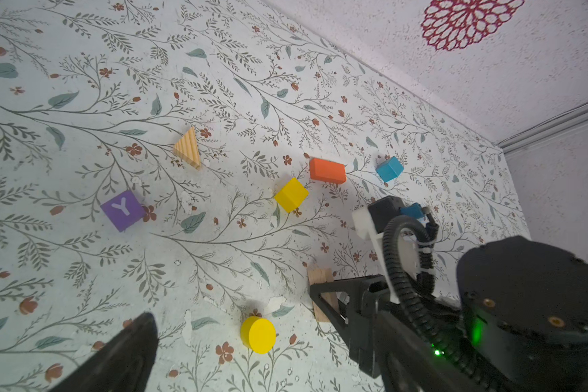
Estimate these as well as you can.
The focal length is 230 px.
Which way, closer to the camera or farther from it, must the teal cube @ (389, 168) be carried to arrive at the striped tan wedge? Closer.
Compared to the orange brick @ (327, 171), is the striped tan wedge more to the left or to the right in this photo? Left.
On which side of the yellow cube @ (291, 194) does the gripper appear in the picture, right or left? Left.
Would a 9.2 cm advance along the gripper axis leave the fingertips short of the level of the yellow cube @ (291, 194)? Yep.
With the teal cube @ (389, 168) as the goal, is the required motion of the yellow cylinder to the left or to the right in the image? Right.
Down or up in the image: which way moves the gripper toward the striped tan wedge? Up.
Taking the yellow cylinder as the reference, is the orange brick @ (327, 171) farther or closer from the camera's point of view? Farther.
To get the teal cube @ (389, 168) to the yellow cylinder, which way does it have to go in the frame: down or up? Down.
